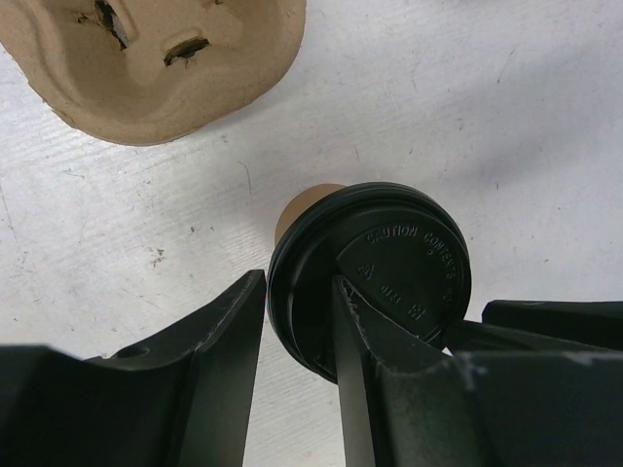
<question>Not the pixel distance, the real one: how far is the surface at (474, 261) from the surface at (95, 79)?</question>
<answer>10.1 inches</answer>
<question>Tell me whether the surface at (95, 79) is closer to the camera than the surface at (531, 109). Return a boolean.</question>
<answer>true</answer>
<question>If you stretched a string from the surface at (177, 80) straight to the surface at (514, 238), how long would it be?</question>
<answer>9.9 inches</answer>
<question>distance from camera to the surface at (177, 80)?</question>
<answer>5.8 inches</answer>
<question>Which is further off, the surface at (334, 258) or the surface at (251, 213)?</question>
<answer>the surface at (251, 213)</answer>
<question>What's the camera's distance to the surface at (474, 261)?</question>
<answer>11.0 inches</answer>
